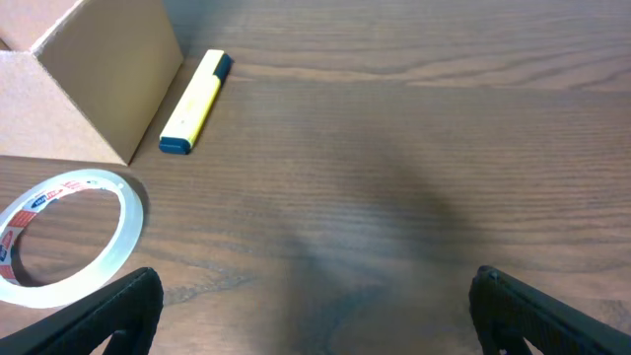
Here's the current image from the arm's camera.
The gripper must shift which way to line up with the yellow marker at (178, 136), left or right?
left
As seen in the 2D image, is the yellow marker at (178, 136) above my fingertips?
yes
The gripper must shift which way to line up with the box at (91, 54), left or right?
left
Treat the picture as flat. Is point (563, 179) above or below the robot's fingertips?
above
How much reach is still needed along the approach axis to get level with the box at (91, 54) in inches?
5.8 in
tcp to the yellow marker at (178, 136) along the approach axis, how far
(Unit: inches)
6.4 in
